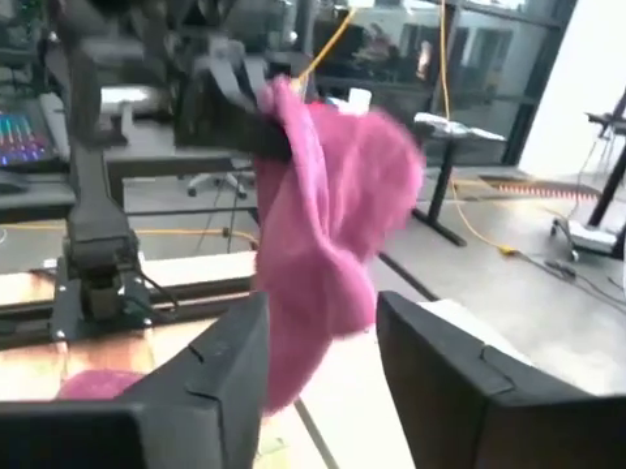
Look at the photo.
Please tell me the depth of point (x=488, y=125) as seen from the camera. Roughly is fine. 17 feet.
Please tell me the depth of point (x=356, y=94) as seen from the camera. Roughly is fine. 8 feet.
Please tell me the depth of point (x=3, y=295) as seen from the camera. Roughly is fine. 2 feet.
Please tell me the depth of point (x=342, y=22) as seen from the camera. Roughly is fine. 12 feet.
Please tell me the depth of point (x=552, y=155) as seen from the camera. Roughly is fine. 16 feet.
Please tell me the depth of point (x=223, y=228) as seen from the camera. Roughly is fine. 9 feet.
